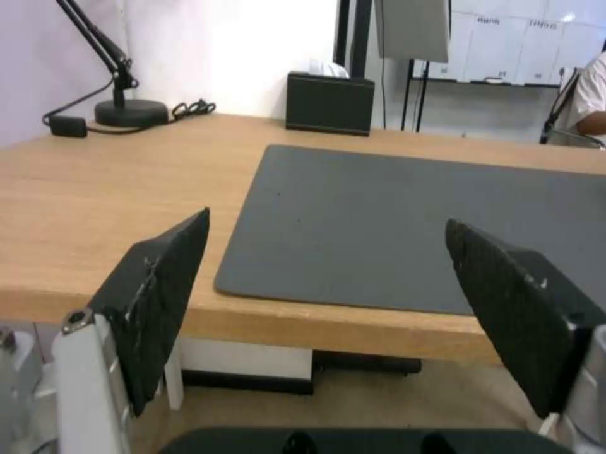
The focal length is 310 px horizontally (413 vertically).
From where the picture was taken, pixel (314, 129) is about 72 cm away.
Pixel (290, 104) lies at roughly 70 cm from the camera.
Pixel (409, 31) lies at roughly 177 cm from the camera.
